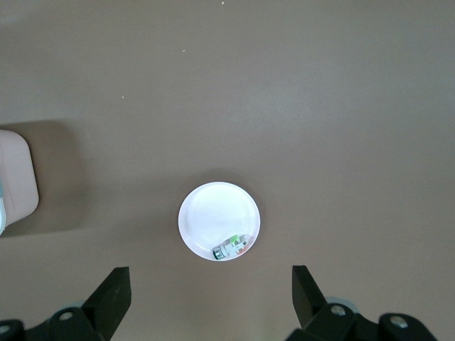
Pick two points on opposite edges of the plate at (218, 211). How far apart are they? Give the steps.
Physical size ≈ 18.3 cm
Edges: (178, 221), (259, 221)
Size in pixels = 259 − 178 = 81 px
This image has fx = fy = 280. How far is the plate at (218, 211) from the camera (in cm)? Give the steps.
Depth = focal length × physical size / size in pixels = 280 × 18.3 / 81 = 63.3 cm
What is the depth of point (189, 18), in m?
0.581
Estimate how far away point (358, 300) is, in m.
0.658
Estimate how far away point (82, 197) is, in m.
0.635
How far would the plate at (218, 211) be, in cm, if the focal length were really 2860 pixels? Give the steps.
Depth = focal length × physical size / size in pixels = 2860 × 18.3 / 81 = 646.1 cm
